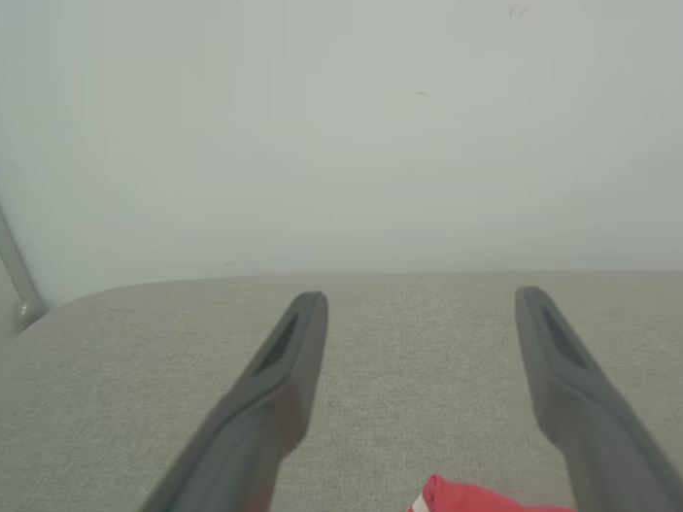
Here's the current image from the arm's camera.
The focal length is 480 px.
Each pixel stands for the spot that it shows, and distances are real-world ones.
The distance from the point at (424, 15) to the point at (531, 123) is 18.3 centimetres.
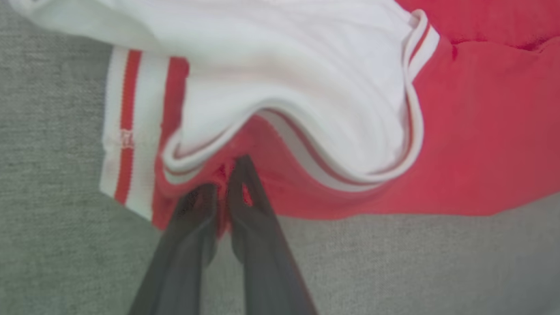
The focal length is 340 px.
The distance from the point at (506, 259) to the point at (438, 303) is 6.1 centimetres.
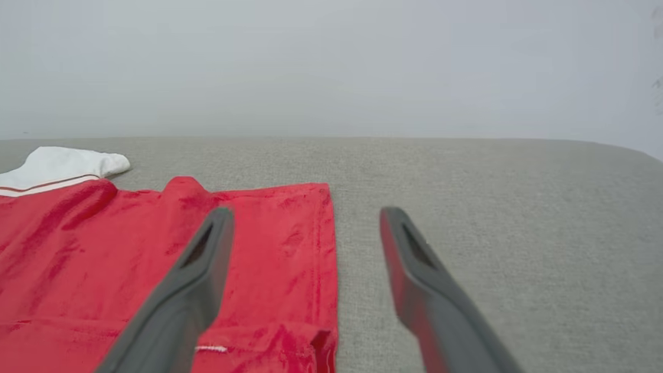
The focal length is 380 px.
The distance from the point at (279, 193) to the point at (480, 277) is 18.6 centimetres.
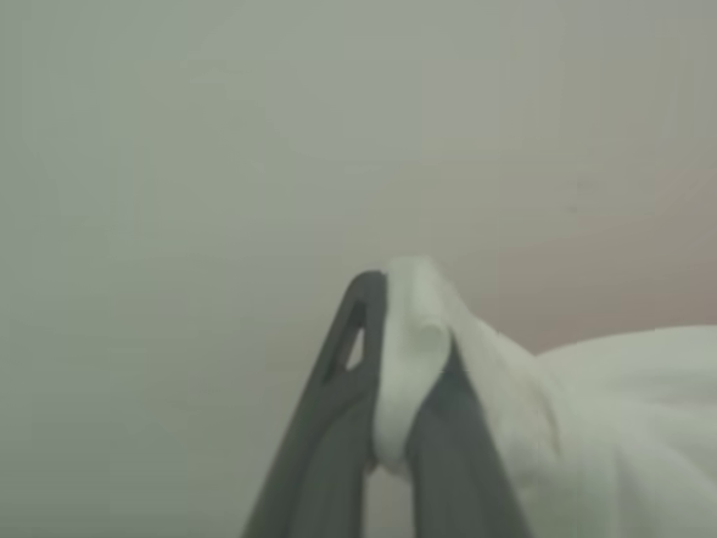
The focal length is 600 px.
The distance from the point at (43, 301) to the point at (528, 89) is 26.2 centimetres.
